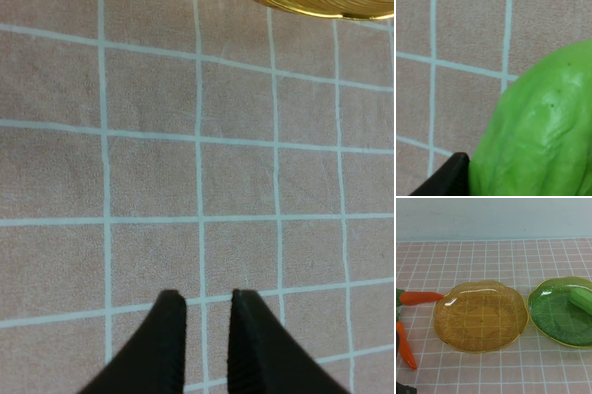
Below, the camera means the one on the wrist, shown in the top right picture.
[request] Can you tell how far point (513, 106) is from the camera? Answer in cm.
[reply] 10.0cm
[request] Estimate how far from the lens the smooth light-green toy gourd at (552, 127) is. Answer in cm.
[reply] 8.6cm
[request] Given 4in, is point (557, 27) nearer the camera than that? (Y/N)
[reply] N
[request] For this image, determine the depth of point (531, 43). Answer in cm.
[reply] 14.5cm
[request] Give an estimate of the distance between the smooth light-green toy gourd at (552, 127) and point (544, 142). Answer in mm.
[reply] 5mm
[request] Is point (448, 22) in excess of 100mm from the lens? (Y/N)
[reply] Y
